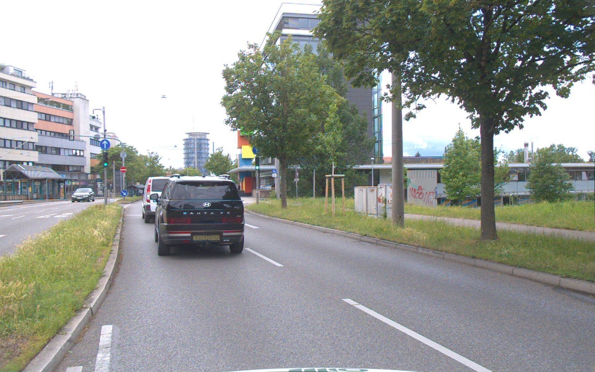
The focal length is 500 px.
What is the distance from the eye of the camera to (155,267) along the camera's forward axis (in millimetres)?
9480

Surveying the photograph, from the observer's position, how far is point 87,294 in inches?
251

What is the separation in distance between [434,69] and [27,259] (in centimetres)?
983

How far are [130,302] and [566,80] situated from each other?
12053 millimetres

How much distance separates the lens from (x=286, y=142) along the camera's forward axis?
30018 mm

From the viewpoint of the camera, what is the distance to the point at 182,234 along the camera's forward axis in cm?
980

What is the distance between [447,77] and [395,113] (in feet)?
15.4

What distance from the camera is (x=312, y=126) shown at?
2618 cm

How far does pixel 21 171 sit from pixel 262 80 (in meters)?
65.0

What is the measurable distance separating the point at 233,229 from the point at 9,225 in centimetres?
1407

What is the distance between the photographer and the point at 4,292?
6365mm

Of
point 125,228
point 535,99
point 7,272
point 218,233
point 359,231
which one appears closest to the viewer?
point 7,272

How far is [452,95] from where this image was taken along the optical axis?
11180mm

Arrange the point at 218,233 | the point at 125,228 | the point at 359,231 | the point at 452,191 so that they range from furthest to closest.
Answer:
the point at 452,191, the point at 125,228, the point at 359,231, the point at 218,233

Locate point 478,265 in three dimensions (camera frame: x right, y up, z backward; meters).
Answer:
(3.36, -1.50, -9.53)

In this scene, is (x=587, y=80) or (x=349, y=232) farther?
(x=349, y=232)

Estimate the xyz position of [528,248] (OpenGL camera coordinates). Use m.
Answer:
(4.29, -1.19, -9.49)

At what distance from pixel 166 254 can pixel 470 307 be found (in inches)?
259

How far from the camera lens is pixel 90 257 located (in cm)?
889

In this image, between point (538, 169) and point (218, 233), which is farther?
point (538, 169)

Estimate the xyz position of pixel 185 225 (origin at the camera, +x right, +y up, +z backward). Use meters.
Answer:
(-2.33, -0.80, -9.97)

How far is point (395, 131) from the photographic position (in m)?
15.8

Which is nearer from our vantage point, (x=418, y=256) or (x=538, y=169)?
(x=418, y=256)
